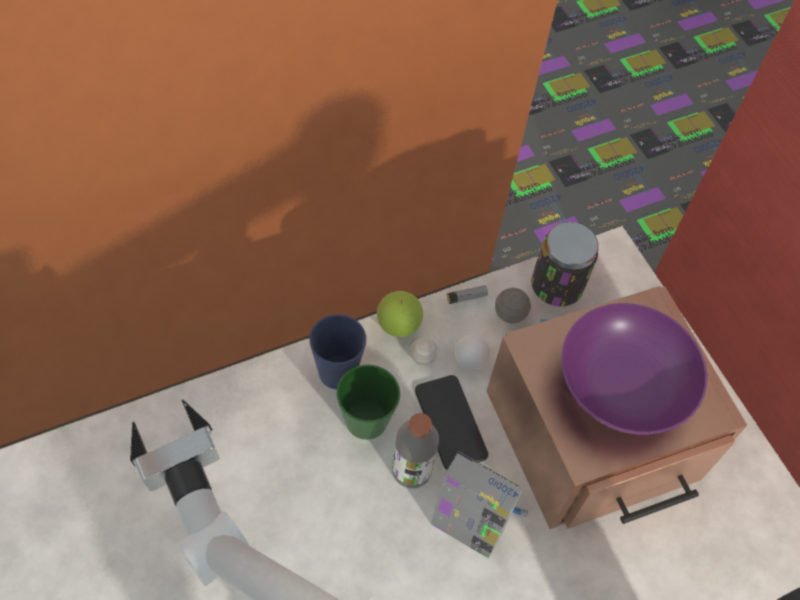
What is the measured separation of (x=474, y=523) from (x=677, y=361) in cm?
35.1

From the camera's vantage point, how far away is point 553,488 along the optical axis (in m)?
1.33

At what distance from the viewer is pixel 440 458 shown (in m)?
1.44

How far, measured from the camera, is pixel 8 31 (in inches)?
49.22

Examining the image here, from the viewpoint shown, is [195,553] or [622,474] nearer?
[195,553]

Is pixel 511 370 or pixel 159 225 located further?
pixel 159 225

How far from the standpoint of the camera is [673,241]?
6.049 feet

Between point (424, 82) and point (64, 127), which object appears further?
point (424, 82)

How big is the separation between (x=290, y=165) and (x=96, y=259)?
0.37 meters

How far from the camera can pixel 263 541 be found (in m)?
1.37

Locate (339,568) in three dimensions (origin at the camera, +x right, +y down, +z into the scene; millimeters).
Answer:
(-83, 369, 1352)

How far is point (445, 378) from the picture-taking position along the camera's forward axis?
1.50 meters

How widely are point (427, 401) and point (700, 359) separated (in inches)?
15.98

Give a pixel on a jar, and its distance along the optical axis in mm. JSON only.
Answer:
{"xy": [565, 264], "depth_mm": 1491}

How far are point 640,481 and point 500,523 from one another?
0.20 metres

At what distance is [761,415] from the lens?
176.4 cm

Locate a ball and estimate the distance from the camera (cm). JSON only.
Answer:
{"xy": [512, 305], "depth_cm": 152.7}

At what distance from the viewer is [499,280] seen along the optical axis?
1612mm

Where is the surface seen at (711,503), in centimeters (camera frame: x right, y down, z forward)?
(45.4, 29.7, 143.3)
